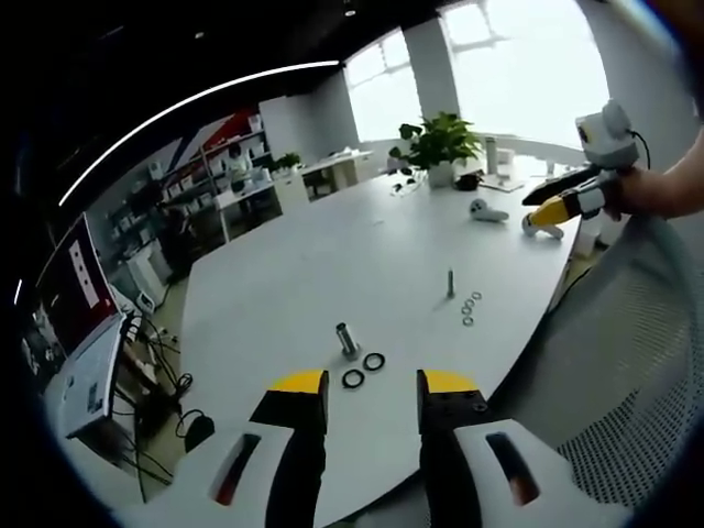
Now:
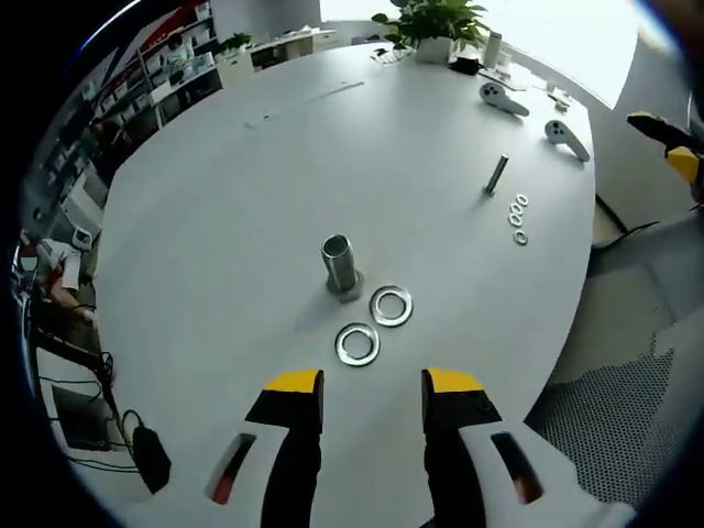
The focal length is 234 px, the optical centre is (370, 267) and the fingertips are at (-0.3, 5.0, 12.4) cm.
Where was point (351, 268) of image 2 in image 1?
[351, 341]
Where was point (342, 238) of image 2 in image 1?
[344, 324]
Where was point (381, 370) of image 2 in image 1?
[364, 392]
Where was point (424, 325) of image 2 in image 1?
[392, 371]
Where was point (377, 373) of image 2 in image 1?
[362, 394]
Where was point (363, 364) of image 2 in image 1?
[356, 390]
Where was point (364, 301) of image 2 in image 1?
[360, 360]
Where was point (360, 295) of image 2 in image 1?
[358, 357]
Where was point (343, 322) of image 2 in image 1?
[346, 369]
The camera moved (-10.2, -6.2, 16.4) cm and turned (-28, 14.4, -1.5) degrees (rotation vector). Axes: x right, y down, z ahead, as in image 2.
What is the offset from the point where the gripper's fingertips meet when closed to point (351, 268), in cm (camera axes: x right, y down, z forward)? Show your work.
Same point in image 1: (351, 341)
Lens distortion: small
Without the rotation = (351, 341) rotated by (28, -14.4, 1.5) degrees = (289, 223)
Shift in x = 289 - 351 = -62 px
Pixels from centre = 289 - 370 = -81 px
Depth = (focal length * move right - pixels from centre * move ahead) / shift = (234 * (-10.2) - (-81) * 16.4) / (-62) = (-2386.8 - (-1328.4)) / (-62) = -1058.4 / (-62) = 17.1 cm
Right of the camera = (x - centre x) * depth / focal length = (351 - 370) * 17.1 / 234 = -1.4 cm
Down from the camera = (y - centre y) * depth / focal length = (268 - 267) * 17.1 / 234 = 0.1 cm
From the fingertips = (right, down, depth) - fingertips = (-1.4, 0.1, 17.1) - (-0.3, 5.0, 12.4) = (-1.1, -4.9, 4.7) cm
Between the fingers? no
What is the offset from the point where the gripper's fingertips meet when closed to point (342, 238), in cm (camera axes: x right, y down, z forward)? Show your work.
Same point in image 1: (344, 324)
Lens distortion: small
Without the rotation = (344, 324) rotated by (28, -14.4, 1.5) degrees = (280, 205)
Shift in x = 280 - 342 = -62 px
Pixels from centre = 280 - 370 = -90 px
Depth = (focal length * move right - pixels from centre * move ahead) / shift = (234 * (-10.2) - (-90) * 16.4) / (-62) = (-2386.8 - (-1476)) / (-62) = -910.8 / (-62) = 14.7 cm
Right of the camera = (x - centre x) * depth / focal length = (342 - 370) * 14.7 / 234 = -1.8 cm
Down from the camera = (y - centre y) * depth / focal length = (238 - 267) * 14.7 / 234 = -1.8 cm
From the fingertips = (right, down, depth) - fingertips = (-1.8, -1.8, 14.7) - (-0.3, 5.0, 12.4) = (-1.5, -6.8, 2.3) cm
Between the fingers? no
